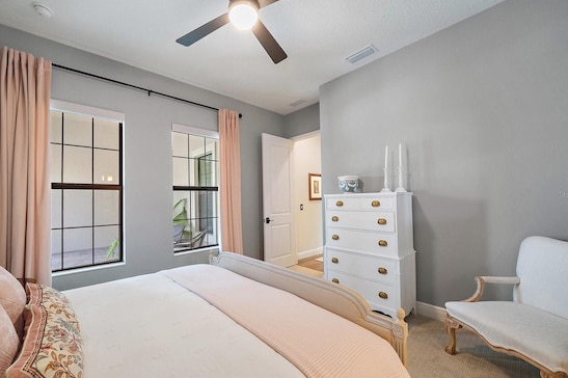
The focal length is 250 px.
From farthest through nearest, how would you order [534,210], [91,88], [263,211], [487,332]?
[263,211] > [91,88] > [534,210] > [487,332]

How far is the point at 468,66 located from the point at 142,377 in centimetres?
327

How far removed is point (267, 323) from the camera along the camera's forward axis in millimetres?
1148

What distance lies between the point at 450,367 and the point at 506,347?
16.8 inches

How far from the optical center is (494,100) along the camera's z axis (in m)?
2.31

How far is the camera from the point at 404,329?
1.11 meters

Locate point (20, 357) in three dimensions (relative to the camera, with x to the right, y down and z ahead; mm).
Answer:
(-789, 504, 662)

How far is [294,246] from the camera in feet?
14.8

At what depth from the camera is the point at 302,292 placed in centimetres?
151

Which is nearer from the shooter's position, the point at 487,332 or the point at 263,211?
the point at 487,332

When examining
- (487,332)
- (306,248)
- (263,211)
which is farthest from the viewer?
(306,248)

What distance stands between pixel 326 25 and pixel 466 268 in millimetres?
2629

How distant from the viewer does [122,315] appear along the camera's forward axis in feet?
4.05

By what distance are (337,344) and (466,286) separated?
206 centimetres

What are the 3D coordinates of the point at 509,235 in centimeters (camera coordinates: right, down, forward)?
(188, 40, 222)

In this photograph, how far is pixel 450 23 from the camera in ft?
8.26

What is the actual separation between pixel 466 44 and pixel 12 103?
13.6 feet

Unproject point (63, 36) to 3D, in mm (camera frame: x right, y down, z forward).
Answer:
(-2171, -1489, 2284)

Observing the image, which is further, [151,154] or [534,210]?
[151,154]

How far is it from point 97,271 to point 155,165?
1332 mm

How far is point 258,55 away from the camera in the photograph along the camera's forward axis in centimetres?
280

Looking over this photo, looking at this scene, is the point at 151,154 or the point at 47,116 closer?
the point at 47,116

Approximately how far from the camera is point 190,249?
335 centimetres
